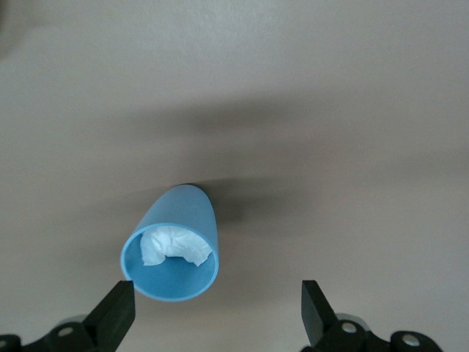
**Question:** Does the extended centerline of the gripper come within 3 centimetres of the blue cup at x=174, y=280?
1. No
2. Yes
**Answer:** 1. No

**Question:** If the end effector travels 18 centimetres straight along where it's pointed, does it stop short of the blue cup?
1. No
2. Yes
**Answer:** 1. No

